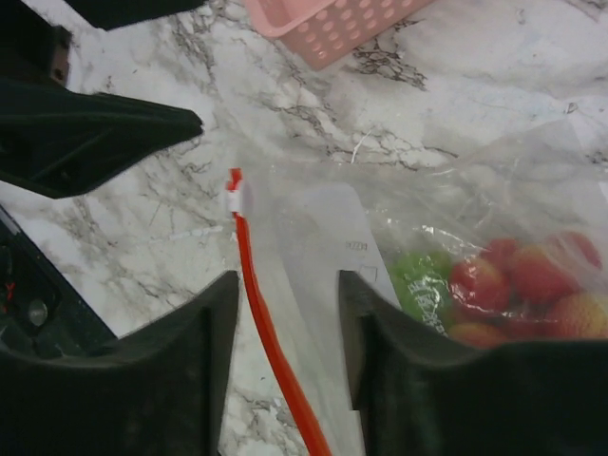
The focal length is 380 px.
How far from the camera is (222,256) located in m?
0.36

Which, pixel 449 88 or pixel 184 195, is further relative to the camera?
pixel 184 195

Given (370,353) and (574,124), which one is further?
(574,124)

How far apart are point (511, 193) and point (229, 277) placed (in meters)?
0.23

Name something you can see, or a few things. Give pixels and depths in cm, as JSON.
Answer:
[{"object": "fake food", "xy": [513, 286], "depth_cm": 26.7}]

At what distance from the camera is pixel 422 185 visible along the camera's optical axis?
11.74 inches

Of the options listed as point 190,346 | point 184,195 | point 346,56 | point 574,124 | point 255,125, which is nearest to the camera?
point 190,346

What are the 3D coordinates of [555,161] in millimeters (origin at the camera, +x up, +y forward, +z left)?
(49, 267, -180)

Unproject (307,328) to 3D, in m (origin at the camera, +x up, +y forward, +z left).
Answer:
(-0.087, 0.329, -0.001)

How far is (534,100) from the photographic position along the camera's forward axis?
10.71 inches

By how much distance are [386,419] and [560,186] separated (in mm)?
265

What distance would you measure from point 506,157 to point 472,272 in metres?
0.09

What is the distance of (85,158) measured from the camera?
0.17 meters

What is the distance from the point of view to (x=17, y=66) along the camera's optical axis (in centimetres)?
16.8

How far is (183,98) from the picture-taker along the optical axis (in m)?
0.38

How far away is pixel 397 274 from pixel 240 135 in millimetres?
192

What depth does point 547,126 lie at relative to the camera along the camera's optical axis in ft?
0.88

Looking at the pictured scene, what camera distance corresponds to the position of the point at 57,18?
0.44m
